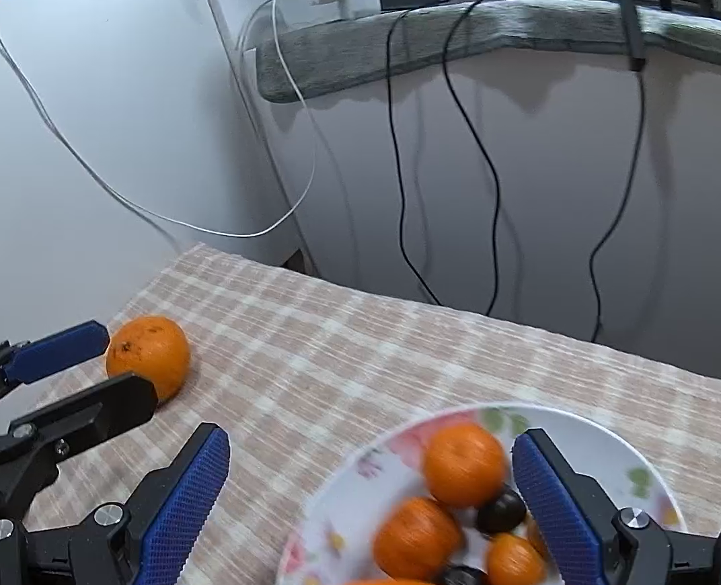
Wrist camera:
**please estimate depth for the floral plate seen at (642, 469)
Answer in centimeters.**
It's about 13.9 cm away.

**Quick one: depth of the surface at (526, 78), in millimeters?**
Close to 304 mm.

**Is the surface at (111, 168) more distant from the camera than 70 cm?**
No.

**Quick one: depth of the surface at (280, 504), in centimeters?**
I'd estimate 20.7 cm.

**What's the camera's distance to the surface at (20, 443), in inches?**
3.3 in, roughly.

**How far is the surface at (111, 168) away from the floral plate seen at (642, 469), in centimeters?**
Looks like 50.6 cm.

